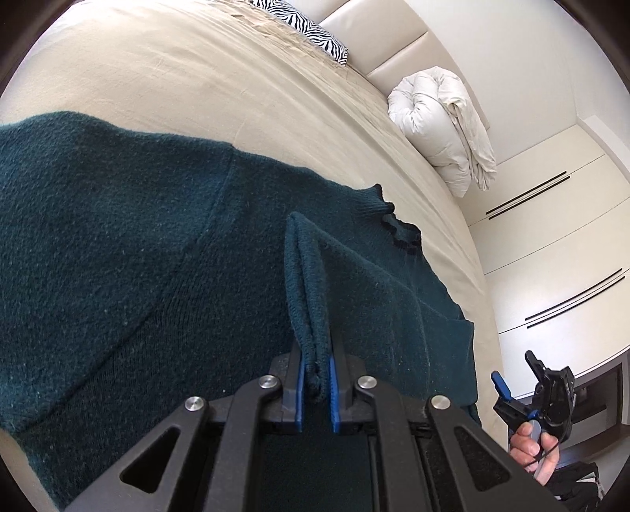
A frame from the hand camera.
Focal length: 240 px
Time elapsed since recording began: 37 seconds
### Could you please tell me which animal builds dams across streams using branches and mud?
The beaver

### Taking depth into account, what's the distance between point x=444, y=451 and the dark teal knit sweater at pixel x=117, y=244? In m, please. A rough figure will do. Reply in plain English.
Looks like 0.13 m.

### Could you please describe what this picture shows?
A gripper is holding a fold of a dark teal garment laid out on a bed with a cream sheet, while a person's hand holds another gripper device at the right.

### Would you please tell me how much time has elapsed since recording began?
37 seconds have elapsed since recording began.

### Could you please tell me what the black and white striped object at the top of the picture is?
It looks like a pillow or cushion with a zebra-style pattern.

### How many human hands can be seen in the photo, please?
One hand

